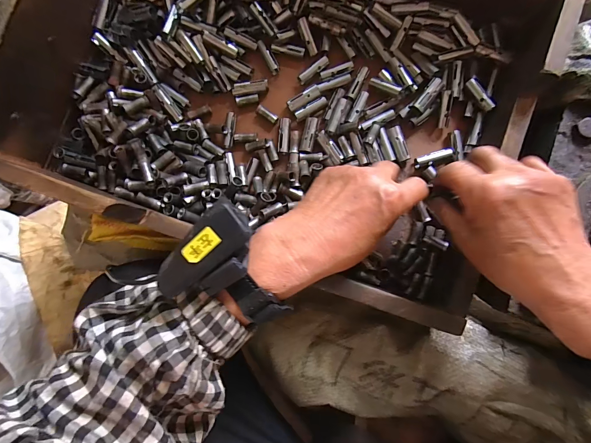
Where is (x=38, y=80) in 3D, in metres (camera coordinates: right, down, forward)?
(-0.243, -0.134, 0.297)

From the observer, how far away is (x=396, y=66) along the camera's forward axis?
1.066 feet

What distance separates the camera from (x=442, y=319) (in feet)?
0.895

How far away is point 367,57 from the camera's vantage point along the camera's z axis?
33.6 cm

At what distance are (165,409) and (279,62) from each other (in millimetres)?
341

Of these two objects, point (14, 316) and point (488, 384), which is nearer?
point (488, 384)

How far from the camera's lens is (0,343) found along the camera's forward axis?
43.3cm

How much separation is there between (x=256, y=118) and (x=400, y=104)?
0.157 m

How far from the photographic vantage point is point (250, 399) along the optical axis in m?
0.359

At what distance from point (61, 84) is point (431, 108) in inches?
15.10

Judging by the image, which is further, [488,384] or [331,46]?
[331,46]

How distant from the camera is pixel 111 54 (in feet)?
1.073

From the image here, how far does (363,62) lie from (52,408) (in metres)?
0.396

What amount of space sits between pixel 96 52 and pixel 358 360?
439mm

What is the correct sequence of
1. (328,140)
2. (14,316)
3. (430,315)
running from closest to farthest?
(430,315)
(328,140)
(14,316)

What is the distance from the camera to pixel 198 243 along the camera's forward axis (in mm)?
200

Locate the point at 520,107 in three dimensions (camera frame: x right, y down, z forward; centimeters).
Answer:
(20.0, -10.1, 28.0)

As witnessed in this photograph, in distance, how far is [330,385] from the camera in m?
0.320

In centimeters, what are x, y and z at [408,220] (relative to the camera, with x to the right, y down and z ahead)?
(11.9, -0.2, 33.2)

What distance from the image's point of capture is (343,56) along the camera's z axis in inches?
13.36

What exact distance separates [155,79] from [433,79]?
0.951ft

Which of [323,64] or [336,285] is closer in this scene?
[336,285]

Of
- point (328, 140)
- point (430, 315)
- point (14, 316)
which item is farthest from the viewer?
point (14, 316)
